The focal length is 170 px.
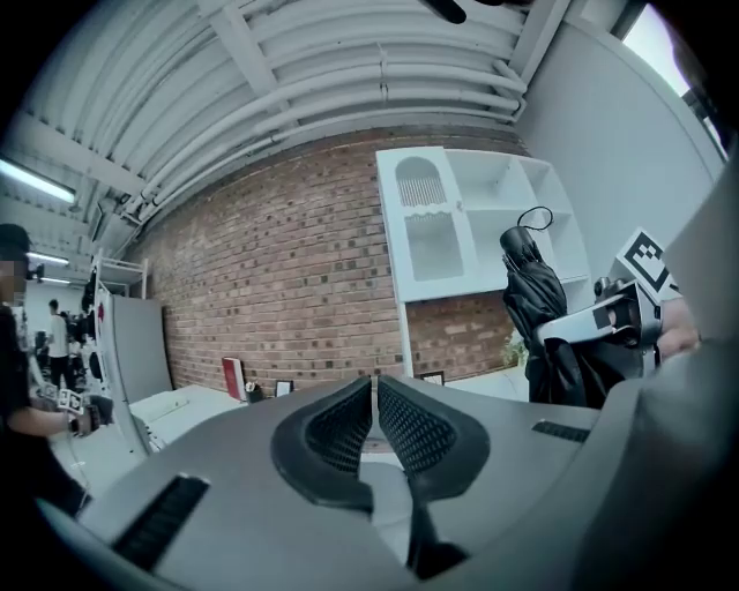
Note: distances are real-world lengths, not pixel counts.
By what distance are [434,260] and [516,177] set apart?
0.69 meters

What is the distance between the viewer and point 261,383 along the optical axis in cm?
91.9

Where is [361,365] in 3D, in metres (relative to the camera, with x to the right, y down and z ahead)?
(-0.060, 0.379, 0.884)

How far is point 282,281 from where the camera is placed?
3.127 feet

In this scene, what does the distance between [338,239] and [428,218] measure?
0.53 m

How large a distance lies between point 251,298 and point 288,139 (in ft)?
3.91

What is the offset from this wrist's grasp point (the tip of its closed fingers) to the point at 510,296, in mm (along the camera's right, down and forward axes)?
(151, -51, 62)

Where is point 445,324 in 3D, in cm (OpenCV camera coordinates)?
(37.3, 16.2, 86.4)

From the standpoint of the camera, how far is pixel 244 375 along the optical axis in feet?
3.06

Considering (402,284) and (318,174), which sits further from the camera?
(318,174)

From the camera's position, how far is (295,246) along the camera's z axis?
96.2 centimetres

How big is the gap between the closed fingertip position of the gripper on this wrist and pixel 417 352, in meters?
0.83

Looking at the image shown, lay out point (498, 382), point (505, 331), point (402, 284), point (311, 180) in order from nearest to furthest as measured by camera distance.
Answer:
point (402, 284) < point (498, 382) < point (505, 331) < point (311, 180)

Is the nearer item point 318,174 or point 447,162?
point 447,162

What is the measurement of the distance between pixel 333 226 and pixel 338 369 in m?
0.80

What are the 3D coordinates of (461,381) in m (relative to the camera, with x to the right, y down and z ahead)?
(0.437, 0.437, 0.764)

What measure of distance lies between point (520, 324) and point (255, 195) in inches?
59.69

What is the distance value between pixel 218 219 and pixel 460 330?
1.83 metres

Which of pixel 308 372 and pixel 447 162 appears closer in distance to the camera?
pixel 447 162

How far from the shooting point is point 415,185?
0.61 m

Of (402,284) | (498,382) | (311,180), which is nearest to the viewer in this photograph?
(402,284)

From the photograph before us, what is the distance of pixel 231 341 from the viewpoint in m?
0.96

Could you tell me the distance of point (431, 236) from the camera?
0.59 metres

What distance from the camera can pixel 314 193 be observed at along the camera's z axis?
0.98 metres

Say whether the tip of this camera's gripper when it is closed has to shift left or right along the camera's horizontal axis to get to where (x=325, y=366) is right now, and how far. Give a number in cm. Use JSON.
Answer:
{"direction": "left", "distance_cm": 27.3}

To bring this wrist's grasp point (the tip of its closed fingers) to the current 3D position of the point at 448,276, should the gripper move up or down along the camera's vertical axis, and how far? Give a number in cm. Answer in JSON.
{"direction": "up", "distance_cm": 11.3}

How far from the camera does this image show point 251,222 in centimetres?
100.2
